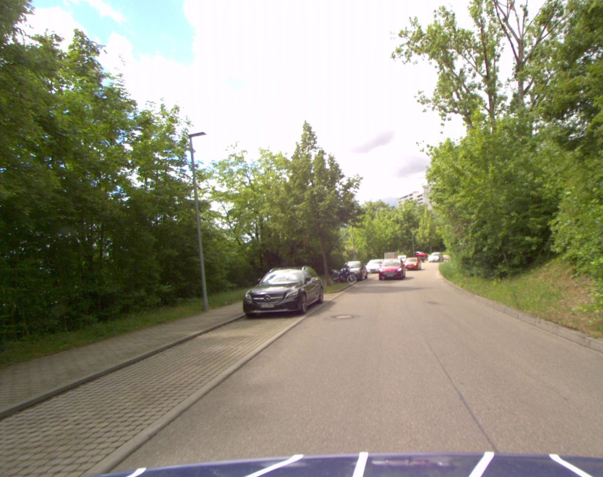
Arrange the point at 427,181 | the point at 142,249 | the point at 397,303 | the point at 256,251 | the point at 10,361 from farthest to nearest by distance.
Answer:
the point at 256,251 > the point at 427,181 > the point at 397,303 > the point at 142,249 > the point at 10,361

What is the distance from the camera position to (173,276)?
51.4 ft

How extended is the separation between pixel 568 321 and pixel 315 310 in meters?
7.82

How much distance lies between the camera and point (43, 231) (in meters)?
9.84

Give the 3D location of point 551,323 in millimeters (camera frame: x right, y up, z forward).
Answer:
(5340, -1797, 7014)

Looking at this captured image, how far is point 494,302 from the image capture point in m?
10.9

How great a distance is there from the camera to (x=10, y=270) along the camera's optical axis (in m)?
9.40

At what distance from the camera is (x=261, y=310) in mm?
10873

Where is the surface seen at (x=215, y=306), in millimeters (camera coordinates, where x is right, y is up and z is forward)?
(-3085, -2628, 14708)

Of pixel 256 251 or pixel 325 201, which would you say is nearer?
pixel 325 201

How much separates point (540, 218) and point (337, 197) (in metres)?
9.66

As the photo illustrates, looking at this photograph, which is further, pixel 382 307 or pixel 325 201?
pixel 325 201

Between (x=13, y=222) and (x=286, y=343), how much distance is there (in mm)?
5323

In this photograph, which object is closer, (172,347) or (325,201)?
(172,347)

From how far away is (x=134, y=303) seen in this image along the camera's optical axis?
13262mm

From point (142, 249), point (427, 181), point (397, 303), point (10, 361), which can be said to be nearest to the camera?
point (10, 361)

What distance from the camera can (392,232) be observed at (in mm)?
60626

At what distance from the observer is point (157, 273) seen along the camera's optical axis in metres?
14.4

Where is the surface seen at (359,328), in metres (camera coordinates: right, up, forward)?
(1.55, -2.30, 9.20)

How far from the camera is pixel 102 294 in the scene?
36.7 ft

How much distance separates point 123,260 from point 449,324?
9605 mm

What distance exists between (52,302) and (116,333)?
12.4 feet

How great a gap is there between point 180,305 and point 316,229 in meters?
10.2
